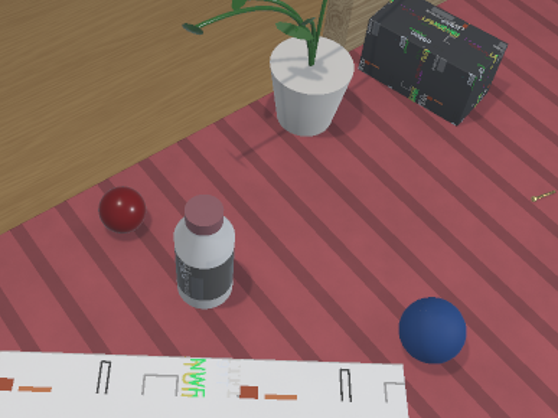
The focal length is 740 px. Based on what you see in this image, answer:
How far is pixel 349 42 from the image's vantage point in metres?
1.62

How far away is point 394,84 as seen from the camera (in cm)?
80.6

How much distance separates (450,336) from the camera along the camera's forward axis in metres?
0.59

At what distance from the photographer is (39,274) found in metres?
0.65

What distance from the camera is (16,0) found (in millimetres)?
2148

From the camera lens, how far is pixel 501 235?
2.335 feet

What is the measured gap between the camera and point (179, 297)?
2.123ft

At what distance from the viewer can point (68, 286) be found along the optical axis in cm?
64.5

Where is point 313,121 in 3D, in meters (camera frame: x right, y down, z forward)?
(0.034, -0.087, 0.741)

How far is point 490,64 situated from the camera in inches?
29.42
